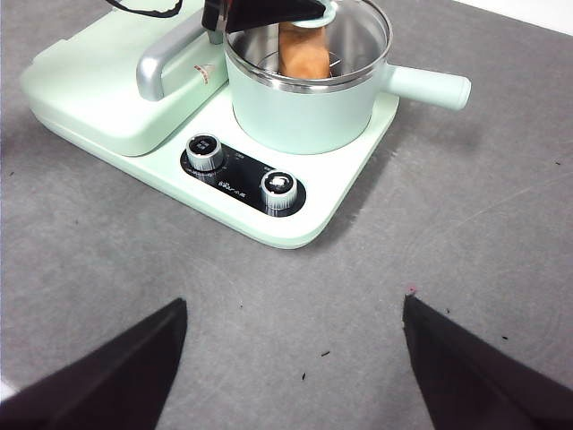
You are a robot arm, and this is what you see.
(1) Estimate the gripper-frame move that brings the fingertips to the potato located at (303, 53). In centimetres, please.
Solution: Should be 0.9 cm right, 7.5 cm up and 30.1 cm forward.
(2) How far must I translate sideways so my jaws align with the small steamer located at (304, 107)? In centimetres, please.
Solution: That's 1.0 cm right.
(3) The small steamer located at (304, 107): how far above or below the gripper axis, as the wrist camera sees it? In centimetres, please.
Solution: Move 3.0 cm up.
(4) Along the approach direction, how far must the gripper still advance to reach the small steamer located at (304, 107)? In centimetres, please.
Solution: 26.3 cm in the pointing direction.
